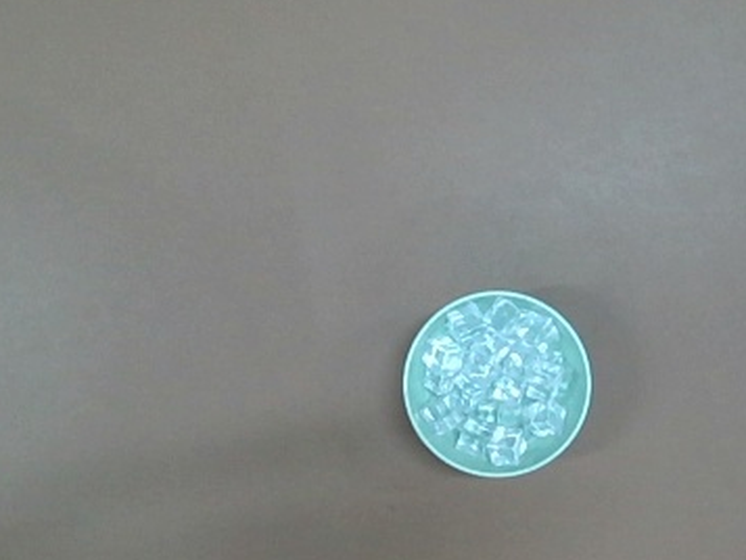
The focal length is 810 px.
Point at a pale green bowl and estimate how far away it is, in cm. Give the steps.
Location: (421, 385)
Endpoints: (404, 384), (592, 384)
Size in the image = 592 - 404 = 188 px
Actual size ≈ 13.6 cm
Distance = focal length × actual size / size in the image = 810 × 13.6 / 188 = 58.6 cm
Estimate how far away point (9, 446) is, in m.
0.64
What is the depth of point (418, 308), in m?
0.62
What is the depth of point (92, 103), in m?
0.61
